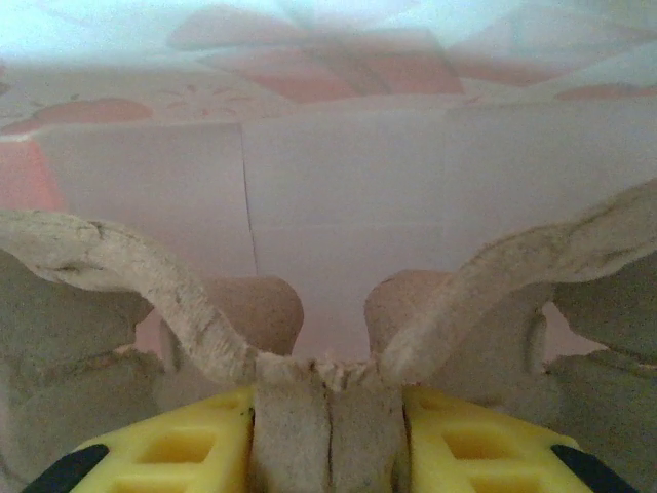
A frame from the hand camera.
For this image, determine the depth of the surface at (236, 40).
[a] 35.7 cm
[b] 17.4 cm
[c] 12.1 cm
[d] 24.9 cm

c

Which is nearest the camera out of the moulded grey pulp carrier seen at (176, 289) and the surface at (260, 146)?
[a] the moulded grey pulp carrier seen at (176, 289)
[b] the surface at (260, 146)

a

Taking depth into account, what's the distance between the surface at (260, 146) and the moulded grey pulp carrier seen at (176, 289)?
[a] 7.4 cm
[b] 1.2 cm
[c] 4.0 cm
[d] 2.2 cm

a

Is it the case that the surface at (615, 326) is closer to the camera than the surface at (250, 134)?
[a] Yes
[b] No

a

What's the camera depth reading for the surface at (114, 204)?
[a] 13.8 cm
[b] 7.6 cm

a

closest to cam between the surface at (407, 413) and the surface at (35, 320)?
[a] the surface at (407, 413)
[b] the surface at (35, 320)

a

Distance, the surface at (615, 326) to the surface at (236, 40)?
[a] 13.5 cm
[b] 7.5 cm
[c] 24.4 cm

a

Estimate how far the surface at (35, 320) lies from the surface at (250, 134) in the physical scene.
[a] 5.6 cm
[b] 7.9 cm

b

